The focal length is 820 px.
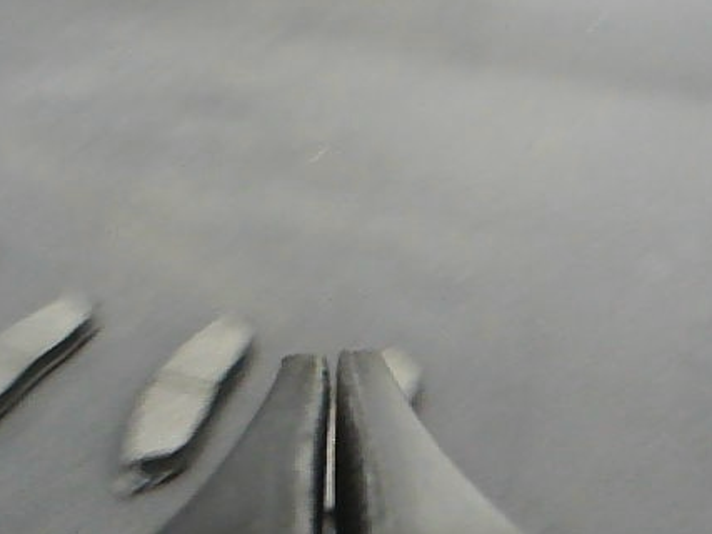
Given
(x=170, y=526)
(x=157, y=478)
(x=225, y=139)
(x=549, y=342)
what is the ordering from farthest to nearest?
1. (x=225, y=139)
2. (x=549, y=342)
3. (x=157, y=478)
4. (x=170, y=526)

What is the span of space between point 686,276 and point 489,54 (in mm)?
375

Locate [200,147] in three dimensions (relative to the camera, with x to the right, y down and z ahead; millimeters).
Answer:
(-124, -95, 647)

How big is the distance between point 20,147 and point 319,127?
0.781ft

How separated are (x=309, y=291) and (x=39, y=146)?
0.927 feet

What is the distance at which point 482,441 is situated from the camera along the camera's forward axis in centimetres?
41.7

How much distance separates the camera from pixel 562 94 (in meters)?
0.749

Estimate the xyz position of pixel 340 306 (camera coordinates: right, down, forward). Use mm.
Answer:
(-9, 23, 495)

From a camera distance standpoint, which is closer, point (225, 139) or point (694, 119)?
point (225, 139)

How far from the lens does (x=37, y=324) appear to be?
1.493ft

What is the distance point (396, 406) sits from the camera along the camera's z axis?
109 millimetres

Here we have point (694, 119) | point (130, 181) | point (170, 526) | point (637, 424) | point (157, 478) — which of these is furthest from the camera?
point (694, 119)

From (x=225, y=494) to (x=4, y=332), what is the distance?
0.403 meters

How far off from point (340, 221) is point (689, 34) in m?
0.532

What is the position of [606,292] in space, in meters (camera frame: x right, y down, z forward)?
(0.153, 0.015, 0.514)

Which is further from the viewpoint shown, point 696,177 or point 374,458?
point 696,177

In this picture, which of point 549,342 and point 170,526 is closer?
point 170,526

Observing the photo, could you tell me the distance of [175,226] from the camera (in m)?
0.557

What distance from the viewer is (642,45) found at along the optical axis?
855 millimetres

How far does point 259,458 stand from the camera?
0.312 feet

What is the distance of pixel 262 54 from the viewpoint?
809 mm

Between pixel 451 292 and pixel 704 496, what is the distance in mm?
176

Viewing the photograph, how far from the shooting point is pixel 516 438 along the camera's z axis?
418 millimetres
